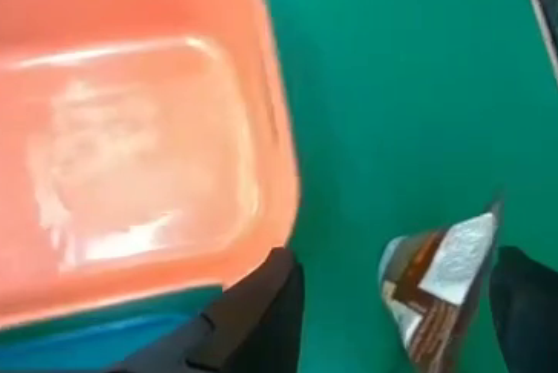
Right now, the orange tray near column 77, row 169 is 8 inches from the gripper tips.
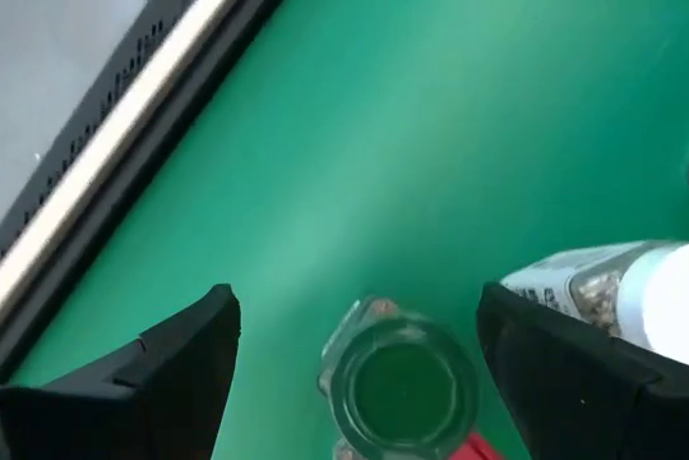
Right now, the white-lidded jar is 4 inches from the gripper tips.
